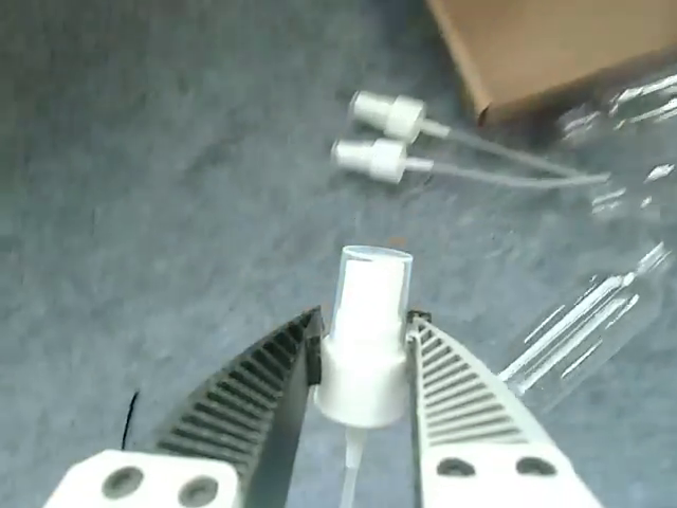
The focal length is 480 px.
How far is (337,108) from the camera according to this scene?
289 millimetres

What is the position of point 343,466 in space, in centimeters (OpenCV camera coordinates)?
(0.3, 13.0, 29.5)

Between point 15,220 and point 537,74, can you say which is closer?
point 537,74

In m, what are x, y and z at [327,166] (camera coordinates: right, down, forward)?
(-0.007, -0.053, 0.291)

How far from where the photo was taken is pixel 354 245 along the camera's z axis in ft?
0.946

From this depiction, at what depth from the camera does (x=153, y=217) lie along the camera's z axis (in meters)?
0.320

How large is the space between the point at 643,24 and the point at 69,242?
1.239 feet

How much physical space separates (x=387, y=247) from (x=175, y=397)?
0.579 ft

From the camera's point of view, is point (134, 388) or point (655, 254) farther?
point (134, 388)

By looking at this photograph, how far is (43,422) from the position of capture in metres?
0.350

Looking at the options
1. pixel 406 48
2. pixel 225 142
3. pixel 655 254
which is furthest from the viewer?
pixel 225 142

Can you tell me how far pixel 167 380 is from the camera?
0.324 m

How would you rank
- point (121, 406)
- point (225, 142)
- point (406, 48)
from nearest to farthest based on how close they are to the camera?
point (406, 48) → point (225, 142) → point (121, 406)

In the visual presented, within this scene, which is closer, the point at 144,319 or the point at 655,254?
the point at 655,254

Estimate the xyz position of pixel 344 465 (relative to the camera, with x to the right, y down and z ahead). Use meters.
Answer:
(0.004, 0.130, 0.295)

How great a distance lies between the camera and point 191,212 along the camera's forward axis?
0.314 meters

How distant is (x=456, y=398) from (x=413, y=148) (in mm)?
206

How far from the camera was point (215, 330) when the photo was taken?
31.3 centimetres

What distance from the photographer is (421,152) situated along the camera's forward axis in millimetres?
278

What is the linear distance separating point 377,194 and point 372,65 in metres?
0.076

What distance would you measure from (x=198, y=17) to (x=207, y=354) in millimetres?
219

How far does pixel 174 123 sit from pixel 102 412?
0.207 m

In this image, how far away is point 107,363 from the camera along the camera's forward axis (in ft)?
1.097
